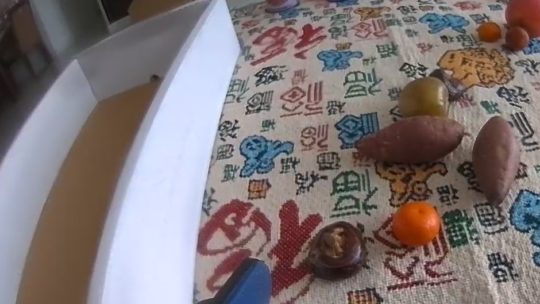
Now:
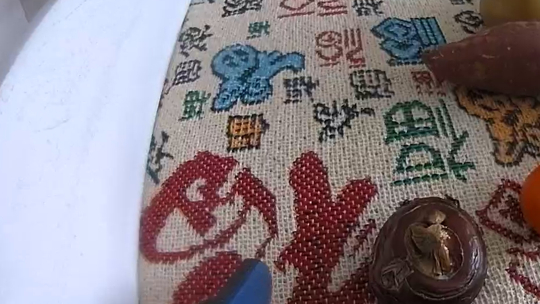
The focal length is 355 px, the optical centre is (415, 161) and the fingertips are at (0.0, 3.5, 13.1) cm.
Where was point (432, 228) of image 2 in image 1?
[333, 234]
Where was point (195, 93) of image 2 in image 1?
[230, 166]
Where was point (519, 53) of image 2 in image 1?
[404, 139]
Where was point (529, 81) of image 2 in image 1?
[413, 155]
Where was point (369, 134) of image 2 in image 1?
[322, 190]
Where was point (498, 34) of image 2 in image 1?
[393, 128]
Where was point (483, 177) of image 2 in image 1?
[380, 213]
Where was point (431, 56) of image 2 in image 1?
[358, 144]
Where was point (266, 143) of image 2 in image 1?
[269, 195]
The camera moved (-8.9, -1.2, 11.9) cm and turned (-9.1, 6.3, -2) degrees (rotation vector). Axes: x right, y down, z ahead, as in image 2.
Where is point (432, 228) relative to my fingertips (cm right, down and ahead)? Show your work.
Match in image 1: (333, 234)
Lens distortion: small
Without the rotation = (333, 234) rotated by (9.1, -6.3, 2) degrees = (291, 174)
Shift in x = 291 - 432 = -141 px
Pixels from centre = 291 - 415 = -124 px
Depth = (focal length * move right - pixels from centre * move ahead) / shift = (355 * (-8.9) - (-124) * 11.9) / (-141) = (-3159.5 - (-1475.6)) / (-141) = -1683.9 / (-141) = 11.9 cm
Right of the camera = (x - centre x) * depth / focal length = (432 - 415) * 11.9 / 355 = 0.6 cm
Down from the camera = (y - centre y) * depth / focal length = (228 - 161) * 11.9 / 355 = 2.2 cm
Offset = (right, down, depth) - fingertips = (0.6, 2.2, 11.9) - (0.0, 3.5, 13.1) = (0.6, -1.3, -1.2) cm
Is that point where the fingertips would close? maybe
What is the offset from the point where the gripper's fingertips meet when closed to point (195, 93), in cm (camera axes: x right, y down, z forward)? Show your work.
Match in image 1: (230, 166)
Lens distortion: too large to triangulate
Depth: about 17.4 cm
Right of the camera: about -12.7 cm
Down from the camera: about -3.9 cm
Offset = (right, down, depth) - fingertips = (-12.7, -3.9, 17.4) - (0.0, 3.5, 13.1) = (-12.7, -7.4, 4.3) cm
Is that point where the fingertips would close? no
